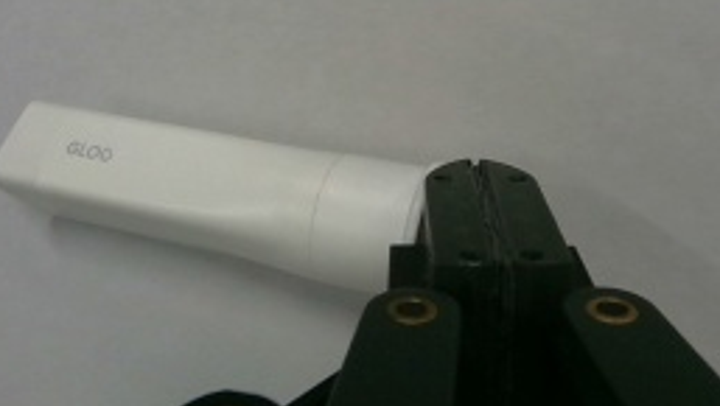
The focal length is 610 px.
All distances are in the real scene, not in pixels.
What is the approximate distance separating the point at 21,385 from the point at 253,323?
0.05 m

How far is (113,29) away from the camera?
164 mm

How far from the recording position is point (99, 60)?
160 millimetres

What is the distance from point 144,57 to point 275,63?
0.116 feet

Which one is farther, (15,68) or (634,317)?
(15,68)

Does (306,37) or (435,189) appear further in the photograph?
(306,37)

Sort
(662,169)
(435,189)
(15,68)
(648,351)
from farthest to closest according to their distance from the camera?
(15,68), (662,169), (435,189), (648,351)

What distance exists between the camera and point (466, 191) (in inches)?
3.57

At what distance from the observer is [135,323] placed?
0.13 metres

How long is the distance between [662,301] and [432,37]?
7.7 cm

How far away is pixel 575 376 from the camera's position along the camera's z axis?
6.5 cm

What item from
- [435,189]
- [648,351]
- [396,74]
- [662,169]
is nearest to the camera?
[648,351]

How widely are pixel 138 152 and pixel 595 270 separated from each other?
0.307ft

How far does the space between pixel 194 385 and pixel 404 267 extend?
5.7 centimetres

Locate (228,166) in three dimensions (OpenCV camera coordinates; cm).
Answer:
(-2.5, -0.7, 12.3)

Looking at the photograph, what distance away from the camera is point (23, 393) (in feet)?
0.41

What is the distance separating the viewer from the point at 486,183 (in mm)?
94

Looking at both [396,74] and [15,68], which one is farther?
[15,68]

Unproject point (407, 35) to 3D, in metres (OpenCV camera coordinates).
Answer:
(0.012, -0.040, 0.144)

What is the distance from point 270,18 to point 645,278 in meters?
0.11

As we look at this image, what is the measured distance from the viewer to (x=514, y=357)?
7.5cm

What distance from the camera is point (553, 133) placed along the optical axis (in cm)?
12.5

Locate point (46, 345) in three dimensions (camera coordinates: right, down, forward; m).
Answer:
(-0.062, 0.028, 0.130)
